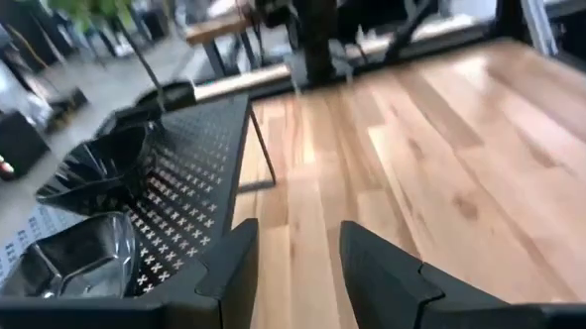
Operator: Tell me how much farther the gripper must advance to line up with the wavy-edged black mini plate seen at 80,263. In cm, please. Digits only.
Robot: 9.2
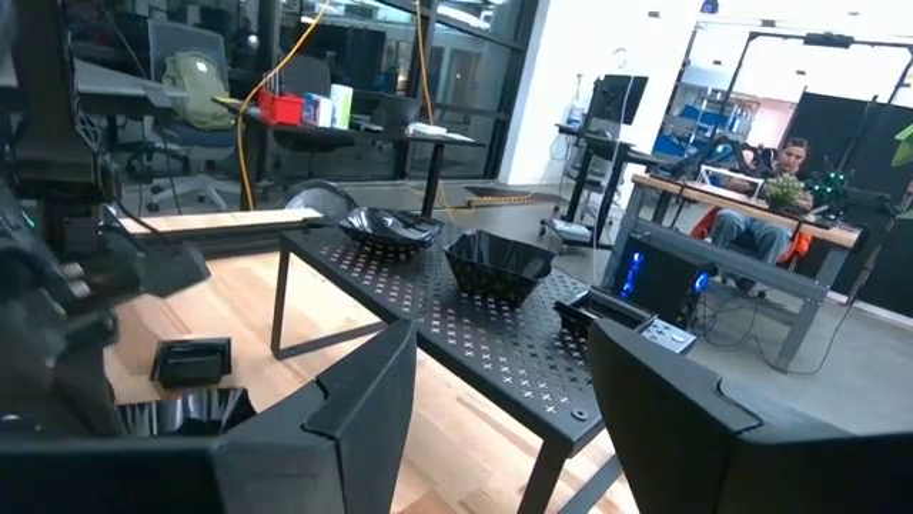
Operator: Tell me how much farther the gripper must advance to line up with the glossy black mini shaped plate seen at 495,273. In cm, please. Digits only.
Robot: 24.6
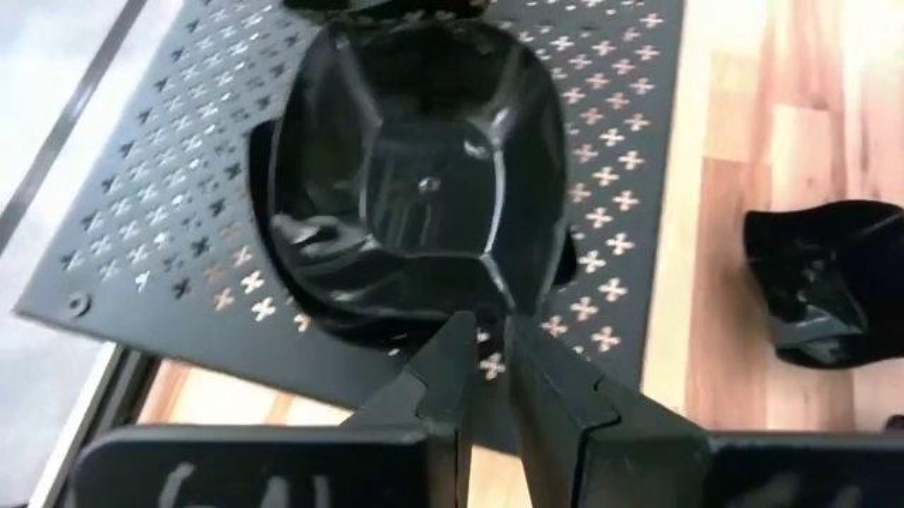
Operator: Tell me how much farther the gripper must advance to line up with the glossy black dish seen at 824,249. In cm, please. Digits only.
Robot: 15.1
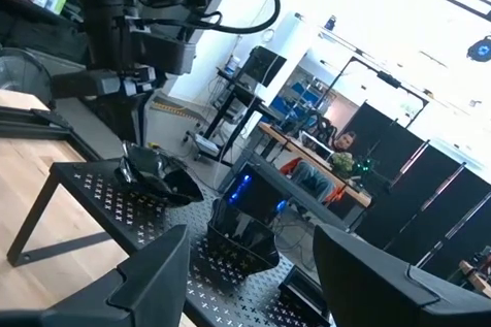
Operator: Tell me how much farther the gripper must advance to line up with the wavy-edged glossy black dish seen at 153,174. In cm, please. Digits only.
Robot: 25.8
